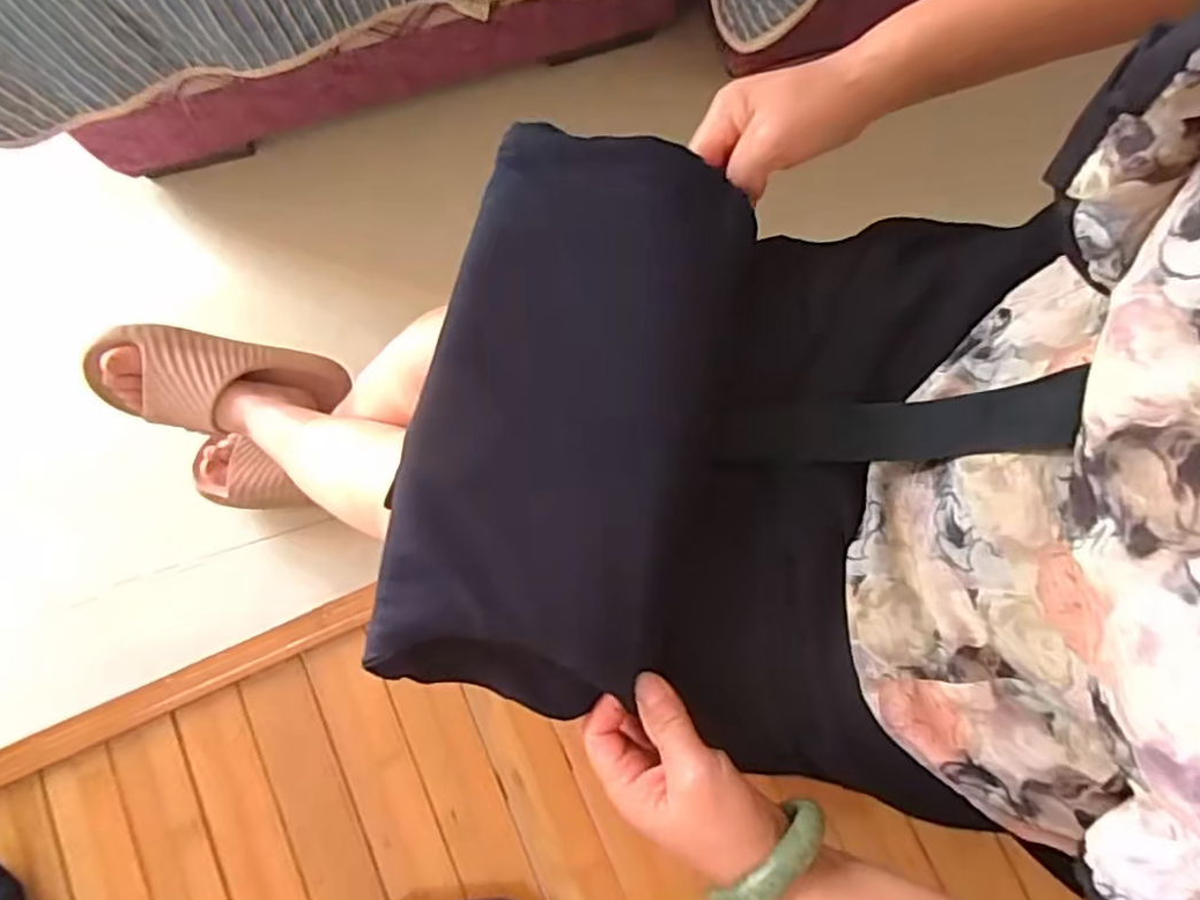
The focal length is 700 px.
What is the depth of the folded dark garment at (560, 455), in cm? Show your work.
Opposite edges: (642, 136), (507, 698)
Physical size ~ 31.8 cm
Apparent size = sqrt((642 - 507)**2 + (698 - 136)**2) = 578 px
Depth = focal length * physical size / apparent size = 700 * 31.8 / 578 = 38.5 cm
